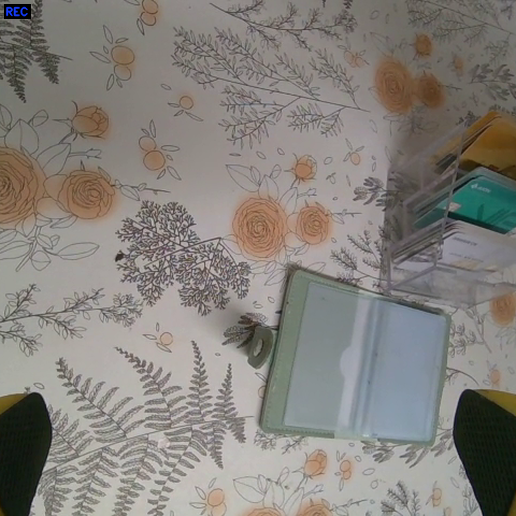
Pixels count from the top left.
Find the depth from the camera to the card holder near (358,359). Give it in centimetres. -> 29.6cm
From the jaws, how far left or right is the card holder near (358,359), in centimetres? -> Right 7.9cm
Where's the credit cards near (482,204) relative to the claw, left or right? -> Right
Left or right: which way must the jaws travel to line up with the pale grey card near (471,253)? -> Right
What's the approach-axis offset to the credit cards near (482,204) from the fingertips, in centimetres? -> 20.6cm
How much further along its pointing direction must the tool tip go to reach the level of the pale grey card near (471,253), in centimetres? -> 20.1cm
